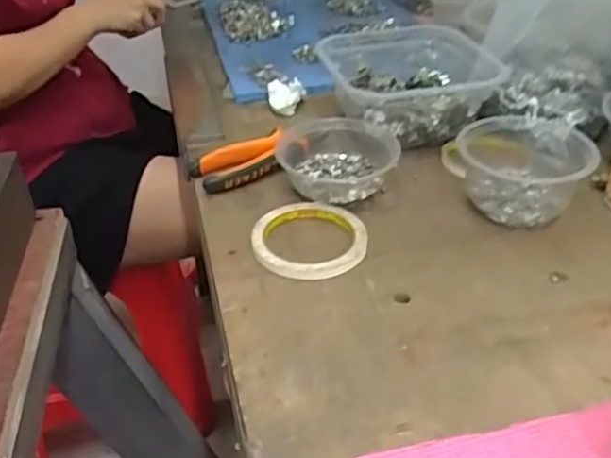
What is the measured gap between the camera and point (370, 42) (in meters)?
0.773

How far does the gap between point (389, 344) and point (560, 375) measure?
4.56 inches

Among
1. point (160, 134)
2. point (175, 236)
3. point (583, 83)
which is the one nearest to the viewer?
point (583, 83)

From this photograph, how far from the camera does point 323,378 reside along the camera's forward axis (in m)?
0.442

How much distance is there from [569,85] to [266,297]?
40.0 cm

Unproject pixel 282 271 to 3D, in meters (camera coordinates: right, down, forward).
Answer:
(-0.019, 0.035, 0.528)

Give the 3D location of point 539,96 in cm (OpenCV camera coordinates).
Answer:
(24.5, -13.9, 68.6)

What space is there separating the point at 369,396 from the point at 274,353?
0.075 metres

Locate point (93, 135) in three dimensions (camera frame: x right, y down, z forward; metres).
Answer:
(-0.319, -0.140, 0.966)

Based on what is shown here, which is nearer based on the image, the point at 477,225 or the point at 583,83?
the point at 477,225

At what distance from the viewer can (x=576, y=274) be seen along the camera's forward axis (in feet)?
1.714

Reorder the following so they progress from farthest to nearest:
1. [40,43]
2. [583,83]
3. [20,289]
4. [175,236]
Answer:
[175,236]
[40,43]
[583,83]
[20,289]

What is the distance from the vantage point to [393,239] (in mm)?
564

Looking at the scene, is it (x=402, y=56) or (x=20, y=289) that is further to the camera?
(x=402, y=56)

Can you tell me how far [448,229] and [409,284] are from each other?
8.6cm

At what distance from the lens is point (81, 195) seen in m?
0.895

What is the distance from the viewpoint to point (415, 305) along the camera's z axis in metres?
0.499

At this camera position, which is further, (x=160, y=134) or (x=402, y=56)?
(x=160, y=134)

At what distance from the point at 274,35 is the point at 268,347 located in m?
0.588

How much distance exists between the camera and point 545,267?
1.738ft

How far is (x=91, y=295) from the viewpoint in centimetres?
72.9

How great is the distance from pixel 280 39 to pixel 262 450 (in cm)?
67.1

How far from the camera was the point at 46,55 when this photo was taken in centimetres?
85.7
